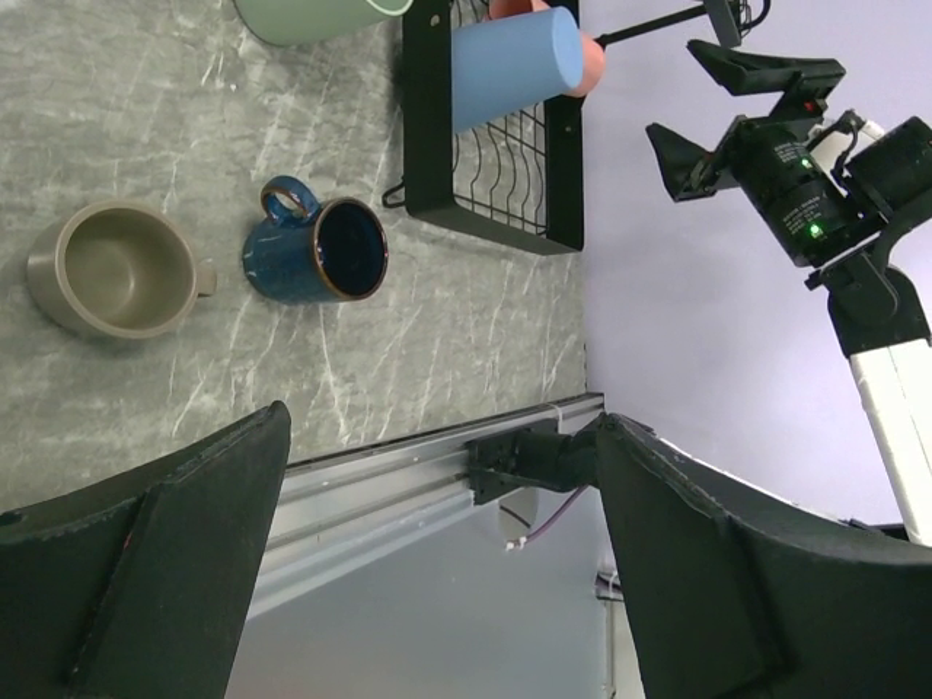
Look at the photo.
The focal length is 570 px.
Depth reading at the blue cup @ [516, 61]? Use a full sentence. The distance between the lens and the blue cup @ [516, 61] is 445mm.
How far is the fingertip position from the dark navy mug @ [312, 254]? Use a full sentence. The distance separating the dark navy mug @ [312, 254] from the fingertips is 214mm.
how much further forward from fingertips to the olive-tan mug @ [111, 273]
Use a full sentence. Along where the gripper points, the separation between its tips and the olive-tan mug @ [111, 273] is 143mm.
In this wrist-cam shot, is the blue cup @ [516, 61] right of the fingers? yes
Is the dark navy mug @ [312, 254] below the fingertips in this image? No.
